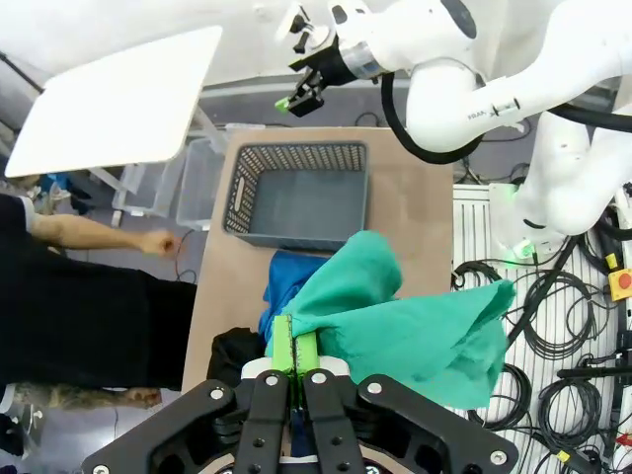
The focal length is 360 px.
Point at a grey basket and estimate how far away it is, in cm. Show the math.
Position in the image: (297, 195)
Edge pixels: (228, 196), (366, 196)
Apparent span = 366 - 228 = 138 px
Actual span ≈ 31.9 cm
Depth = focal length * actual span / apparent span = 360 * 31.9 / 138 = 83.2 cm
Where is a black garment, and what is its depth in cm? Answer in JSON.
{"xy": [77, 320], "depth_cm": 65.8}
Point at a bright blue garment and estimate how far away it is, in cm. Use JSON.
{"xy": [290, 269], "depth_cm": 74.6}
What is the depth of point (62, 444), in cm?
172.5
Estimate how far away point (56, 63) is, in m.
1.91
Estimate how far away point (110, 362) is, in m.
0.73
